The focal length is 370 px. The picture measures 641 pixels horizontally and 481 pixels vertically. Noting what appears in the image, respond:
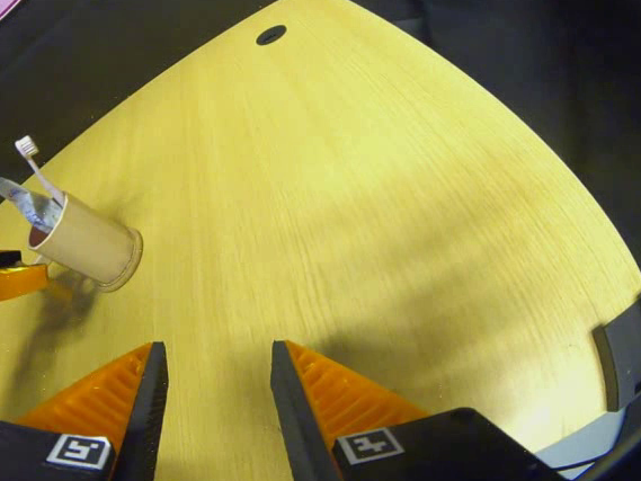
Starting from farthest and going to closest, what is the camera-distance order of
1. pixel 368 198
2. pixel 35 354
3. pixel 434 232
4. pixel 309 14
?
pixel 309 14
pixel 35 354
pixel 368 198
pixel 434 232

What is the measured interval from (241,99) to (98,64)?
34.8 centimetres

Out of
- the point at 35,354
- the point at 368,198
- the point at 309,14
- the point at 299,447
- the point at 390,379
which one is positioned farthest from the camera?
the point at 309,14

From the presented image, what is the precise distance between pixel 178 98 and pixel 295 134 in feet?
0.908

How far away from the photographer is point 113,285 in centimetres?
33.8

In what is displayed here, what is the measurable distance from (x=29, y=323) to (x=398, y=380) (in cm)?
48.3

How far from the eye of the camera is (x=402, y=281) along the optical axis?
0.233 meters

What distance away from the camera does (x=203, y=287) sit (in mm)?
297

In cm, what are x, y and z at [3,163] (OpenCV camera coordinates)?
(-70.6, -18.2, 57.0)

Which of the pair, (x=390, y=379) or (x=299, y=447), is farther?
(x=390, y=379)

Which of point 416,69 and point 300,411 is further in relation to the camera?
point 416,69

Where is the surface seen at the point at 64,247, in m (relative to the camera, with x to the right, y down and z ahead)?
(-0.240, 0.015, 0.284)

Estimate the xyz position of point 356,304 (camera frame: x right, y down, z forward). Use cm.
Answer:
(2.6, 4.8, 23.8)

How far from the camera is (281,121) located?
35.7 cm

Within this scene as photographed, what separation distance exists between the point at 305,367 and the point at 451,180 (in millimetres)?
182

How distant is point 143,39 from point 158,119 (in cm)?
19.9

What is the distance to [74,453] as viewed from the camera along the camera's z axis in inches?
2.31

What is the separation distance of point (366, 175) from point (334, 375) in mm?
194

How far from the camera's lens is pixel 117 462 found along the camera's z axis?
0.067 meters

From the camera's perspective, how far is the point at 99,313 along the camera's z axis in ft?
1.085

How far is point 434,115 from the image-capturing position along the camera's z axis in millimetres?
277

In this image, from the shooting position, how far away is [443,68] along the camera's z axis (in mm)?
292

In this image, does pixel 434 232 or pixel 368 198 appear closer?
pixel 434 232
